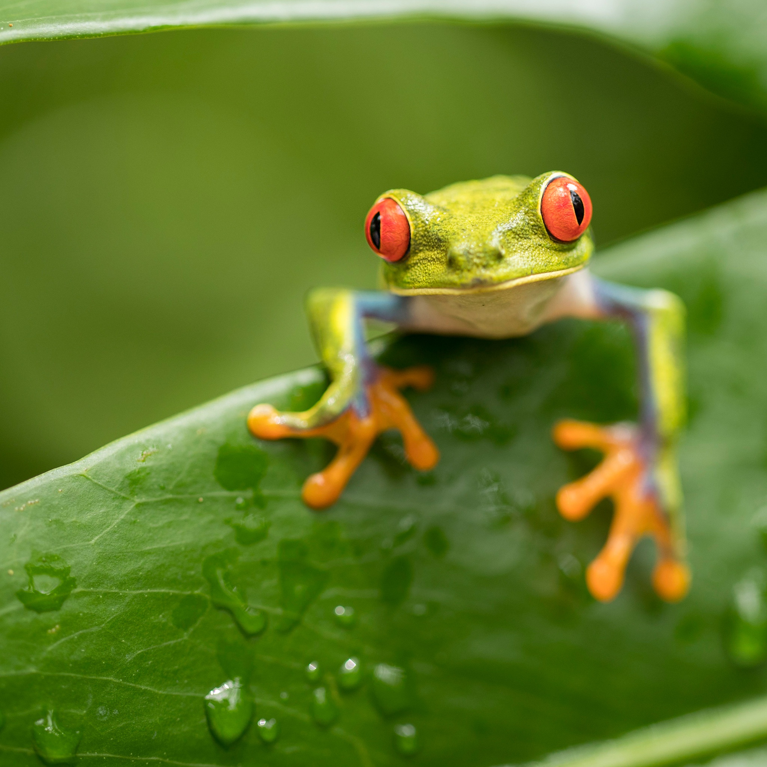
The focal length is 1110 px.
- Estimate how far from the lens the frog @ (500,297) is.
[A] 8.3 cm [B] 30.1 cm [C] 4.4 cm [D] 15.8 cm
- A
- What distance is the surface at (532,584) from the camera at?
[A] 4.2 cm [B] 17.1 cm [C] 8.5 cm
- C
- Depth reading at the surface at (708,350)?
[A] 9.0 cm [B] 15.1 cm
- A
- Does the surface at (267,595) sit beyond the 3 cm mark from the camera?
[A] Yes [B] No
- A
